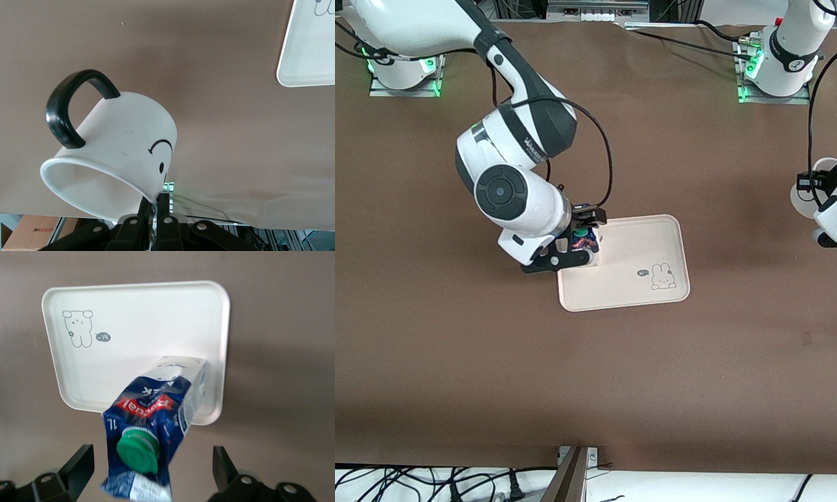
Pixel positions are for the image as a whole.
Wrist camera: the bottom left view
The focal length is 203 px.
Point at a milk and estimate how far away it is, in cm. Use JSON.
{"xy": [157, 408], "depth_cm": 16.1}
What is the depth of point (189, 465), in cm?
38.6
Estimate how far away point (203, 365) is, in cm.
28.5
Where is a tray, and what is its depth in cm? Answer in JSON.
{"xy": [136, 329], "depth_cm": 32.5}
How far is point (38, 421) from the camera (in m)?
0.452
